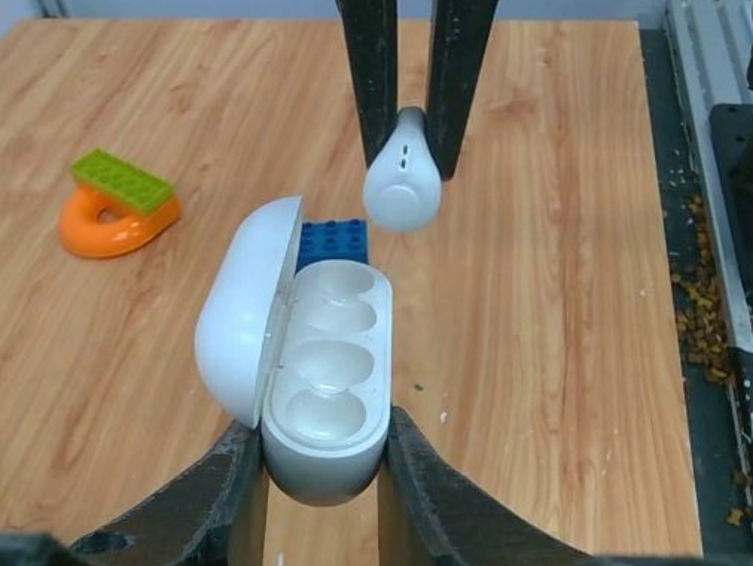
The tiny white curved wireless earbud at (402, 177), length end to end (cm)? 2.4 cm or so.
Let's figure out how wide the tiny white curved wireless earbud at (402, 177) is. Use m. Maybe 0.013 m.
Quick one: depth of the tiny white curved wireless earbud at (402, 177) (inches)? 4.9 in.
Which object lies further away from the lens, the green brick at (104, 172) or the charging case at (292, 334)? The green brick.
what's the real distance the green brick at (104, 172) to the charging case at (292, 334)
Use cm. About 44.6 cm apart.
